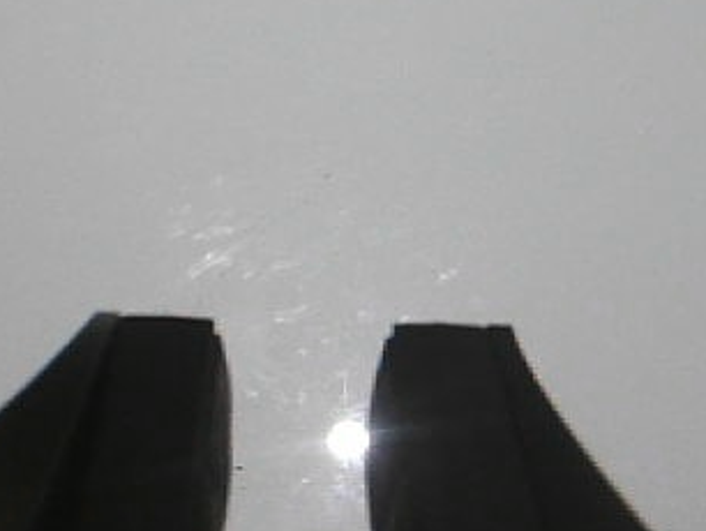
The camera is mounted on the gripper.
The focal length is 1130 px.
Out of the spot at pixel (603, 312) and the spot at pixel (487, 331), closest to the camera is the spot at pixel (487, 331).
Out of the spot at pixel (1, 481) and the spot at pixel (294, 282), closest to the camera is the spot at pixel (1, 481).
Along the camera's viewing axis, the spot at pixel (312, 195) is 20.3 inches out.
